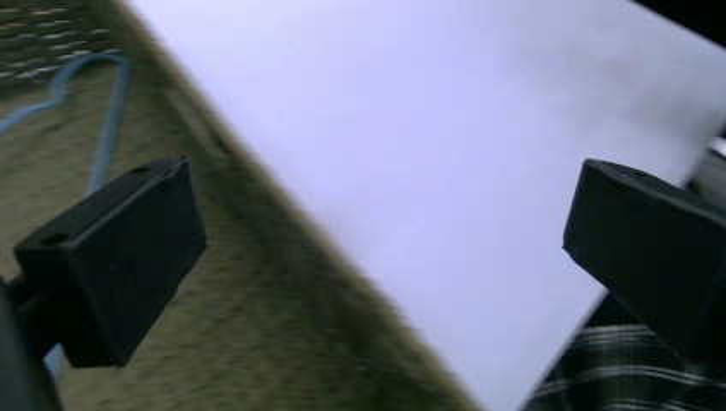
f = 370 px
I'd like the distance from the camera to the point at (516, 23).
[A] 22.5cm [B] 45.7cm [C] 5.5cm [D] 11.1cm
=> B
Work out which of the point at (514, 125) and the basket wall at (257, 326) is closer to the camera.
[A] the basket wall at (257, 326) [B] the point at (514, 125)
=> A
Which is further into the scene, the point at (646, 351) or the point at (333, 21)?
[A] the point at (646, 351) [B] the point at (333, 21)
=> B
